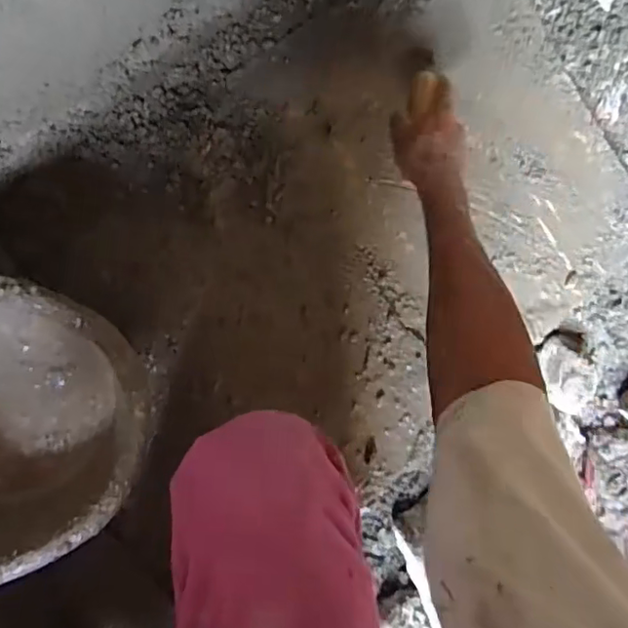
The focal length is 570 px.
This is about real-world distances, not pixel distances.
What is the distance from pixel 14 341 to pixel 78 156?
213 millimetres

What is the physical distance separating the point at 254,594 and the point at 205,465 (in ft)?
0.27

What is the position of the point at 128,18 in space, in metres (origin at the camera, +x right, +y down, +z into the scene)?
(-0.144, -0.230, 0.408)

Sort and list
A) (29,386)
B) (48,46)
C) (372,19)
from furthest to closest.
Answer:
(372,19), (29,386), (48,46)

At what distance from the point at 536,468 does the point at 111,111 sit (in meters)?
0.54

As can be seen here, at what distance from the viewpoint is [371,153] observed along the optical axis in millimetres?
685

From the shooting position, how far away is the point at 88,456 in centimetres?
56.2

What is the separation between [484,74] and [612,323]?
0.41 m

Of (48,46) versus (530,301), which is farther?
(530,301)

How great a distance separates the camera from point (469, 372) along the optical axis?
1.352ft

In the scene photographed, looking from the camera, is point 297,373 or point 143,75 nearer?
point 143,75

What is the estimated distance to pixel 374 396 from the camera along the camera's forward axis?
69.9cm

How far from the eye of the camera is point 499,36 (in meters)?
0.70

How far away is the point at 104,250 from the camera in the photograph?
639 mm

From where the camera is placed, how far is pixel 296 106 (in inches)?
25.92

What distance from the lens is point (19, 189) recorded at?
0.59 m

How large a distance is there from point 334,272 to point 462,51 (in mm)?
315

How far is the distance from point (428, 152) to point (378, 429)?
0.34m

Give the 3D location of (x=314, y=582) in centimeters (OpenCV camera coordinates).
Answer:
(0.0, 16.6, 38.7)

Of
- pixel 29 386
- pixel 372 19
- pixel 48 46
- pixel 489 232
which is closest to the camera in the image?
pixel 48 46

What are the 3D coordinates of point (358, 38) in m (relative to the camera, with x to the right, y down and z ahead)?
(0.055, -0.345, 0.666)

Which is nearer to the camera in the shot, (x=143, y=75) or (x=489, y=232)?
(x=143, y=75)

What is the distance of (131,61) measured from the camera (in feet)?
1.71
